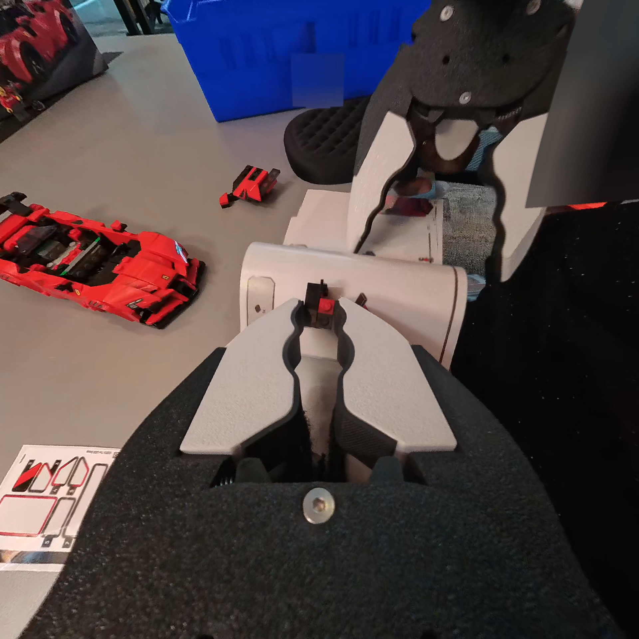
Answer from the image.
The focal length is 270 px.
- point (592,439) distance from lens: 14cm
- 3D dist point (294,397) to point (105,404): 16cm
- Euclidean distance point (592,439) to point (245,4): 44cm
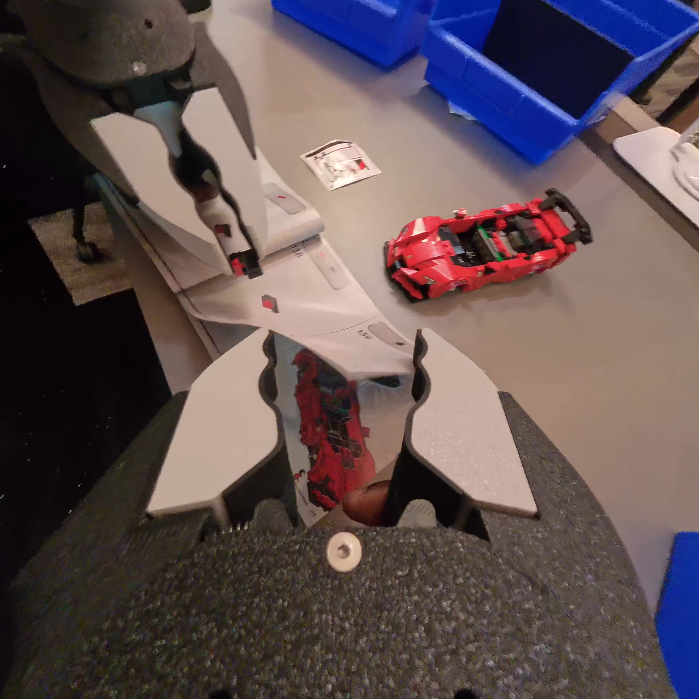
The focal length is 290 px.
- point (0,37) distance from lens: 17cm
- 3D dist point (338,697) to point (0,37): 32cm
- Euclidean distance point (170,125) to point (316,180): 13cm
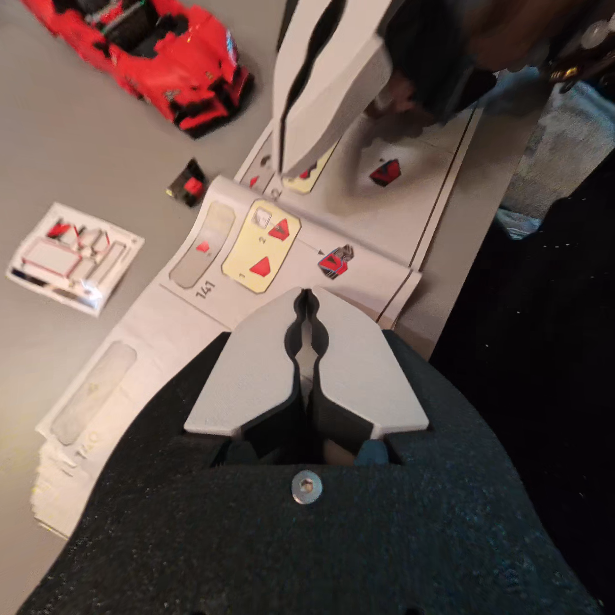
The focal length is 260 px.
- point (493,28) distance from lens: 11cm
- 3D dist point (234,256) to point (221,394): 10cm
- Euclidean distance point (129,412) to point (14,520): 7cm
